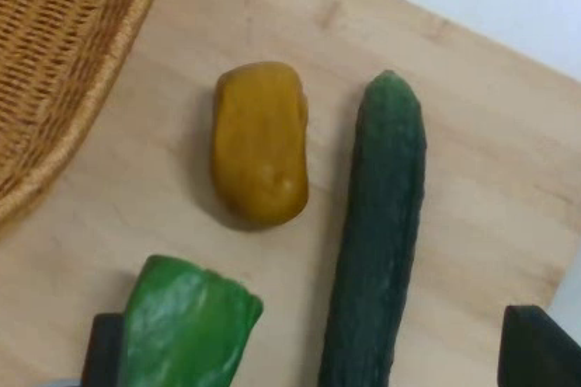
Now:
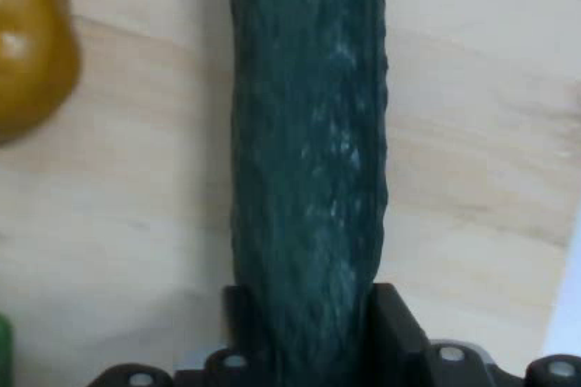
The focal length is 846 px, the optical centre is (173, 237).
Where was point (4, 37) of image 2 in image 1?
[285, 182]
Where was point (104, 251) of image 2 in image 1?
[296, 293]
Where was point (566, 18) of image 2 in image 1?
[549, 231]
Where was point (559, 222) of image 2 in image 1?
hidden
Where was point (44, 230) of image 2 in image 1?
[268, 276]
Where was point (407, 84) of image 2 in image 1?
[462, 246]
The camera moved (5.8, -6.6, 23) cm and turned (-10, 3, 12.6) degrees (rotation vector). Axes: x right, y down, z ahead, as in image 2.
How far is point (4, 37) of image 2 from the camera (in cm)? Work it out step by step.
Match in image 1: (285, 182)
Lens distortion: small
Without the rotation = (285, 182) rotated by (10, -3, -12.6) degrees = (212, 13)
Parallax in x = 212 - 4 = 208 px
Pixels from centre = 212 - 173 = 39 px
Depth = (focal length * move right - pixels from centre * move ahead) / parallax = (846 * 5.8 - 39 * 23) / 208 = (4906.8 - 897) / 208 = 4009.8 / 208 = 19.3 cm
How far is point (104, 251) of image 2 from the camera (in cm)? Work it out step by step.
Match in image 1: (296, 293)
Lens distortion: small
Without the rotation = (296, 293) rotated by (10, -3, -12.6) degrees = (245, 123)
Parallax in x = 245 - 104 = 141 px
Pixels from centre = 245 - 173 = 72 px
Depth = (focal length * move right - pixels from centre * move ahead) / parallax = (846 * 5.8 - 72 * 23) / 141 = (4906.8 - 1656) / 141 = 3250.8 / 141 = 23.1 cm
